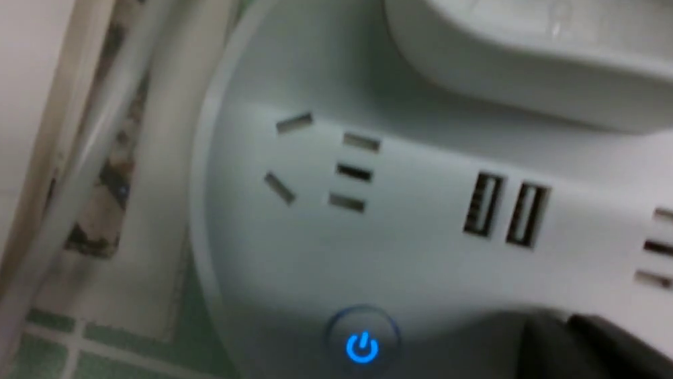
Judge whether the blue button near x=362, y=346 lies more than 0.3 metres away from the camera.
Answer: no
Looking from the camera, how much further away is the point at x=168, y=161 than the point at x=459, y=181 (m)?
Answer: 0.032
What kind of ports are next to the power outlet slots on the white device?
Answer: Two USB ports
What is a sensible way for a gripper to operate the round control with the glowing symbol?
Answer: Press gently with a closed fingertip
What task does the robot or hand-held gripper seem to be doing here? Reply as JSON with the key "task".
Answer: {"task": "pressing the power button on a power strip"}
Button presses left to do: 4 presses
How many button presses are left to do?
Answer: There are 4 presses left to do.
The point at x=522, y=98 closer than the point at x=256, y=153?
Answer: yes
